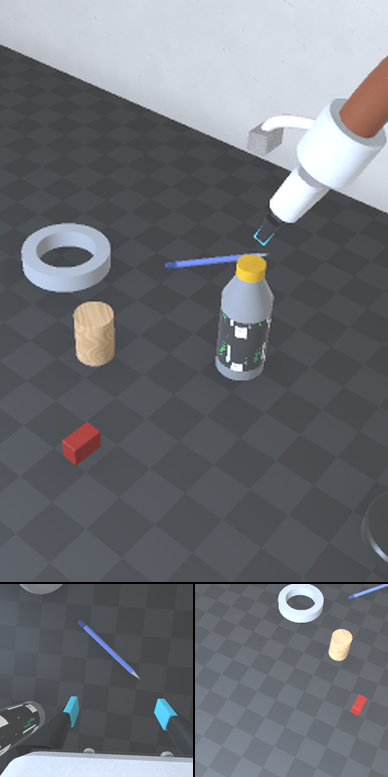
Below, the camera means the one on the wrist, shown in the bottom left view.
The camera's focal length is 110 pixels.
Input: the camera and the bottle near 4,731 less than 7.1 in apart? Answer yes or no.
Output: Yes
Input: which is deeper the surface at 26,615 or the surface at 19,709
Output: The more distant is the surface at 26,615.
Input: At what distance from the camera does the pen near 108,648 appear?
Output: Depth: 6.8 in.
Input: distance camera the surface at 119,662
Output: Maybe 6.8 in.
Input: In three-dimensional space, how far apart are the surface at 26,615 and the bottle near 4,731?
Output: Around 7.5 in, point to point.
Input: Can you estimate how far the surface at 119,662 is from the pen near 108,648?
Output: The distance is about 1.2 in.
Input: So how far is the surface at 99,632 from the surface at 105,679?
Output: Roughly 3.1 in in a straight line.
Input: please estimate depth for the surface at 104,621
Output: Roughly 7.1 in.
